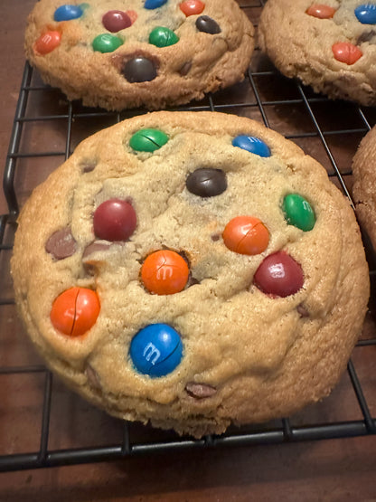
Q: will need to grip the partially visible cookie located at (x=191, y=271), how wide is it
Tell me briefly.
A: 9 centimetres wide.
Q: Is the m&m candy located at (x=156, y=350)'s width under 3 centimetres? (Y/N)
A: Y
Q: If you stretched a string from the m&m candy located at (x=156, y=350) straight to the orange m&m candy located at (x=75, y=311), how long would it be? Tell me briefly.
A: Estimated: 2 centimetres.
